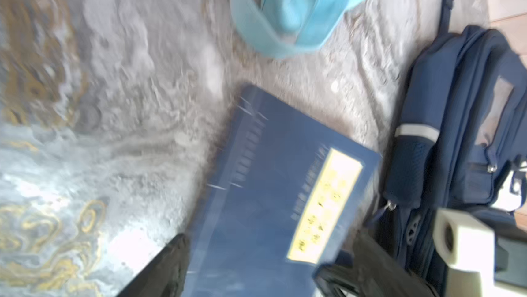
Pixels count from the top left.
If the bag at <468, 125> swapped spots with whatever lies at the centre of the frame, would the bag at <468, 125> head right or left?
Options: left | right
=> left
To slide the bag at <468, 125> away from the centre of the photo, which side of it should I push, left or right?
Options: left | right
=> left
